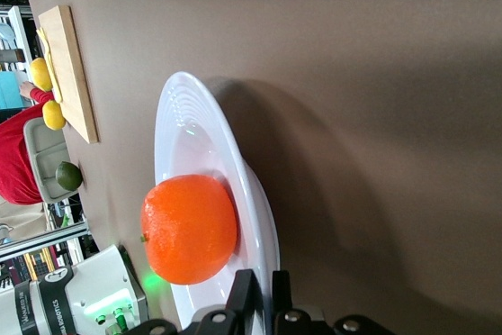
1. How wide does the orange near (188, 213) measure?
a: 0.057 meters
b: 0.098 meters
a
2. depth of the plate near (196, 142)
a: 0.232 meters
b: 0.380 meters
a
3. How far would I have to move to get from the orange near (188, 213) to the plate near (196, 142) in a straight line?
a: 0.031 meters
b: 0.052 meters
b
